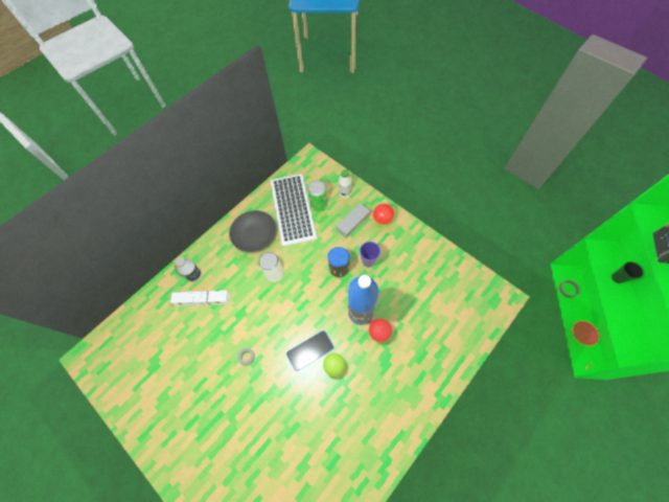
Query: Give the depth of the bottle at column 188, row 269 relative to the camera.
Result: 1.21 meters
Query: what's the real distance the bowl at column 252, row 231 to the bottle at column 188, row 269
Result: 0.27 meters
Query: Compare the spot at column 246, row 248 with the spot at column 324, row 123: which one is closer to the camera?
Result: the spot at column 246, row 248
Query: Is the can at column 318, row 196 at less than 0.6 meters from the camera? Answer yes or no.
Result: no
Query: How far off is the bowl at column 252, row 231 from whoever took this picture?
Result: 1.37 meters
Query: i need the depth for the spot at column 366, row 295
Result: 0.98 meters
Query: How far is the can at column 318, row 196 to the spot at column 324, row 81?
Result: 1.69 meters
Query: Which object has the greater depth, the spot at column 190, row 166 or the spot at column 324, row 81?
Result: the spot at column 324, row 81
